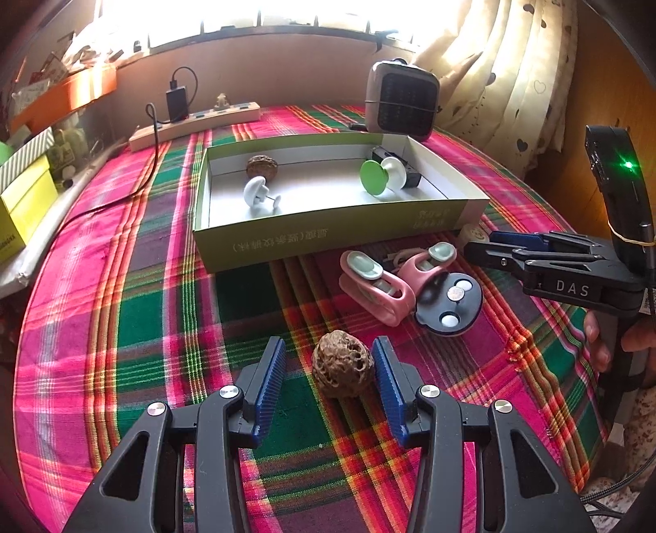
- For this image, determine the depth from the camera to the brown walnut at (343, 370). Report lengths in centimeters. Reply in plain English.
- I'd say 10.1 centimeters.
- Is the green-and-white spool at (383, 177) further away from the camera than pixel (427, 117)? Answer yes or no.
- No.
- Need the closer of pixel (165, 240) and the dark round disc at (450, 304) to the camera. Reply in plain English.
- That's the dark round disc at (450, 304).
